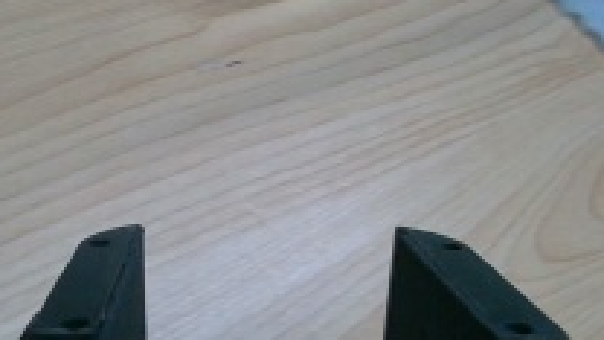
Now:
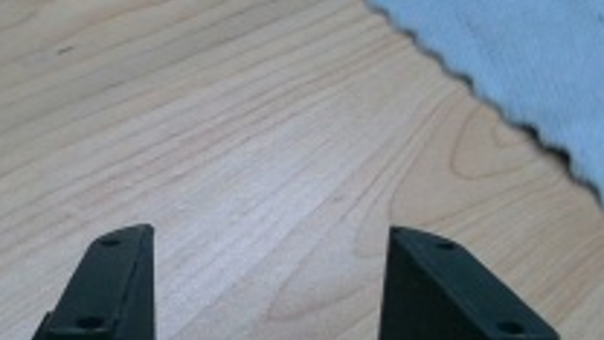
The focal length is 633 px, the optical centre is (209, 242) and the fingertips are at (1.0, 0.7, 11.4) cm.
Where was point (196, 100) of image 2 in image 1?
[356, 120]
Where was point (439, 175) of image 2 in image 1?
[581, 216]
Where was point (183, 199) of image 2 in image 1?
[350, 209]
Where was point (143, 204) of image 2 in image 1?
[314, 210]
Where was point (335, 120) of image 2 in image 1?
[483, 154]
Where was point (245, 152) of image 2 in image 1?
[403, 173]
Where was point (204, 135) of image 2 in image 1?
[366, 153]
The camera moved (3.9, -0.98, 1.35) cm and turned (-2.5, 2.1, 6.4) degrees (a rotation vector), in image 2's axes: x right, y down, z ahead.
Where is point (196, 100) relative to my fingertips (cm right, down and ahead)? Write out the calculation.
Match in image 1: (356, 120)
Lens distortion: small
With the camera's turn undone = (356, 120) rotated by (2.5, -2.1, -6.4) degrees = (317, 78)
Parallax in x = 317 - 196 = 121 px
Pixels from centre = 317 - 209 = 108 px
Depth = (focal length * move right - pixels from centre * move ahead) / parallax = (633 * 3.9 - 108 * 1.35) / 121 = (2468.7 - 145.8) / 121 = 2322.9 / 121 = 19.2 cm
Right of the camera = (x - centre x) * depth / focal length = (196 - 209) * 19.2 / 633 = -0.4 cm
Down from the camera = (y - centre y) * depth / focal length = (100 - 242) * 19.2 / 633 = -4.3 cm
Offset = (right, down, depth) - fingertips = (-0.4, -4.3, 19.2) - (1.0, 0.7, 11.4) = (-1.4, -5.0, 7.8) cm
If I closed now, would that point be between the fingertips? no
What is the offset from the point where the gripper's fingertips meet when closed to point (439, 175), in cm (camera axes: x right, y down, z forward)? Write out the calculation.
Match in image 1: (581, 216)
Lens distortion: small
With the camera's turn undone = (581, 216) rotated by (2.5, -2.1, -6.4) degrees = (545, 150)
Parallax in x = 545 - 439 = 106 px
Pixels from centre = 545 - 209 = 336 px
Depth = (focal length * move right - pixels from centre * move ahead) / parallax = (633 * 3.9 - 336 * 1.35) / 106 = (2468.7 - 453.6) / 106 = 2015.1 / 106 = 19.0 cm
Right of the camera = (x - centre x) * depth / focal length = (439 - 209) * 19.0 / 633 = 6.9 cm
Down from the camera = (y - centre y) * depth / focal length = (175 - 242) * 19.0 / 633 = -2.0 cm
Offset = (right, down, depth) - fingertips = (6.9, -2.0, 19.0) - (1.0, 0.7, 11.4) = (5.9, -2.7, 7.6) cm
If I closed now, would that point be between the fingertips? no
